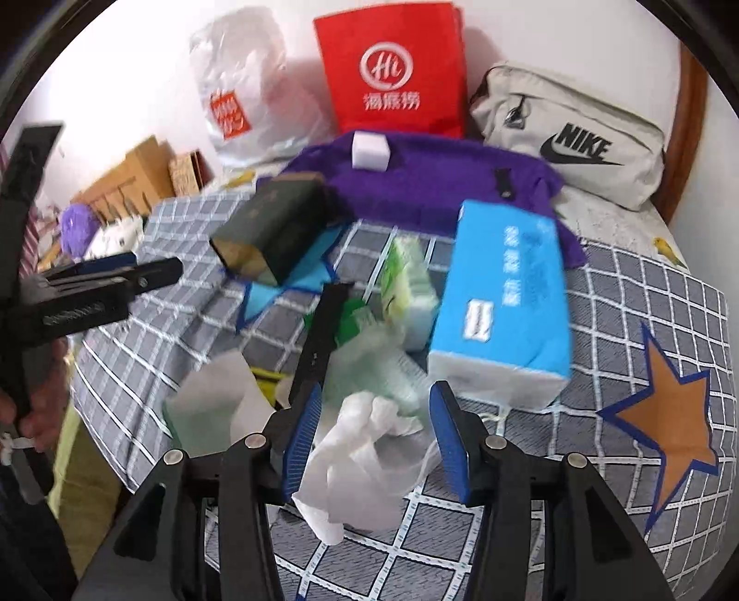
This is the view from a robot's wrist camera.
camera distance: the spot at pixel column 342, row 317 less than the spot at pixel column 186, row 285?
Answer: Yes.
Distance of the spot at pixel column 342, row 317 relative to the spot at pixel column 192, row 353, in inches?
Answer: Approx. 6.1 inches.
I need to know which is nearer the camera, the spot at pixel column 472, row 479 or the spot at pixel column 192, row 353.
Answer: The spot at pixel column 472, row 479.
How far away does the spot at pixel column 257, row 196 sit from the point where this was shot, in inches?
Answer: Approx. 10.7 inches.
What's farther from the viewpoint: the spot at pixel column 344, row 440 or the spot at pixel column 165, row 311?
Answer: The spot at pixel column 165, row 311.
